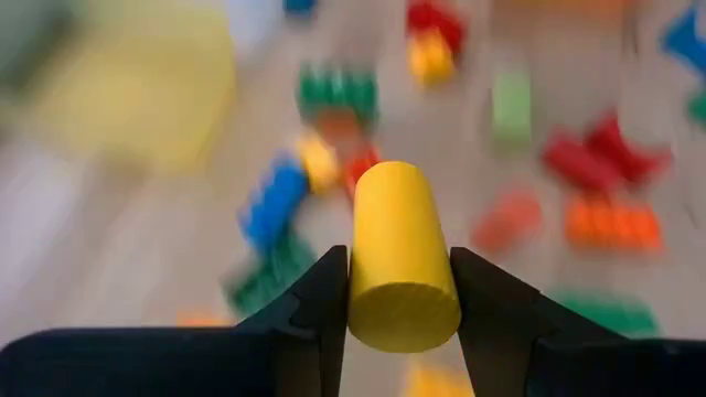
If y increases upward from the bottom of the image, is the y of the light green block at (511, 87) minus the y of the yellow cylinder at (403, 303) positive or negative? positive
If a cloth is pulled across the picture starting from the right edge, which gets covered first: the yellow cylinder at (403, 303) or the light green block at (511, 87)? the light green block
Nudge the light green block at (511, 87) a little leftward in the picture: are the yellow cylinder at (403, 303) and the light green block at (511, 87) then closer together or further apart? closer together
